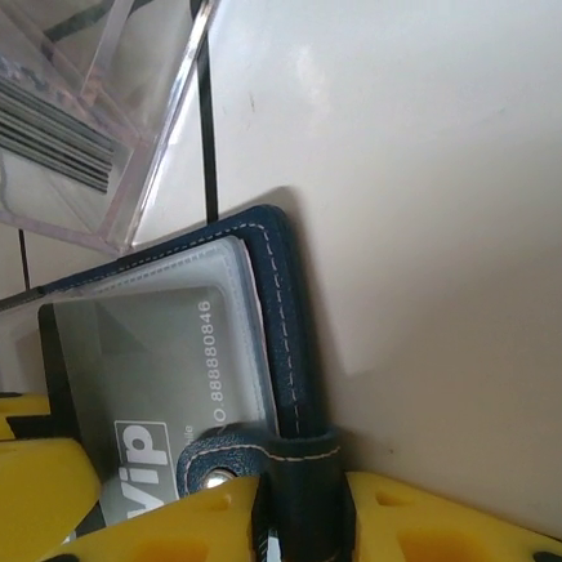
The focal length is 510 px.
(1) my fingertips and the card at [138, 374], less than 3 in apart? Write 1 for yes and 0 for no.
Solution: 1
